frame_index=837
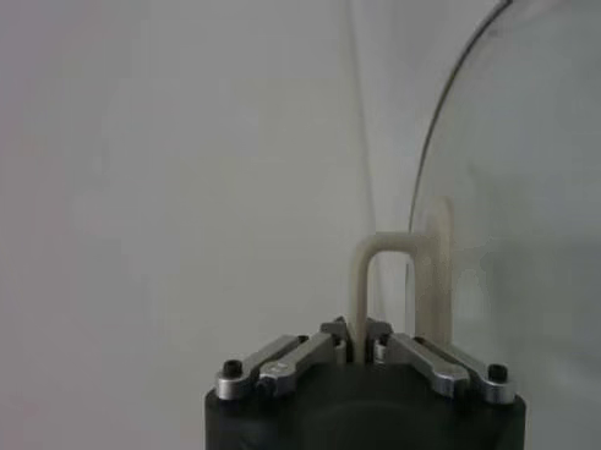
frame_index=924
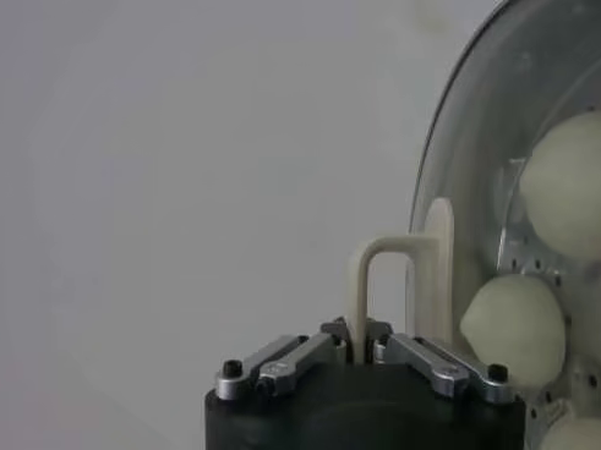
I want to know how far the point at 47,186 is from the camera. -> It's about 0.475 m away.
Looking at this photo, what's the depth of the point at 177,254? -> Its depth is about 0.477 m.
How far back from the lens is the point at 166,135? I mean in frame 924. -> 0.480 m or so.
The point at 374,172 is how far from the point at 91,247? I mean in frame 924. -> 0.337 m
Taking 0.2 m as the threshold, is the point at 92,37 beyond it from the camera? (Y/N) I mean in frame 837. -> Y.
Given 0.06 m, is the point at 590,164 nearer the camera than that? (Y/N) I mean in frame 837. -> N.
